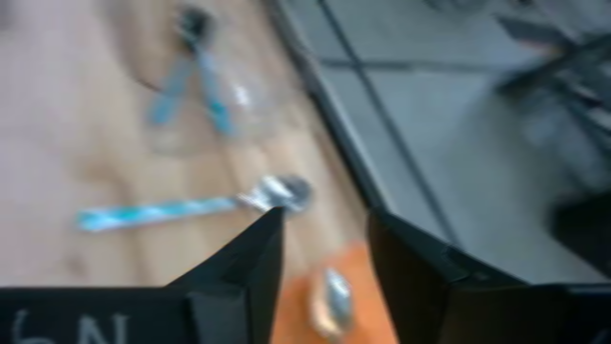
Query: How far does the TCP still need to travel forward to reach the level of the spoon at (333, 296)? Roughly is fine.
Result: About 12 cm, forward only.
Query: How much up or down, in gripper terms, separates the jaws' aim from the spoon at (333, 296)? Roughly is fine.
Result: You need 15 cm down.
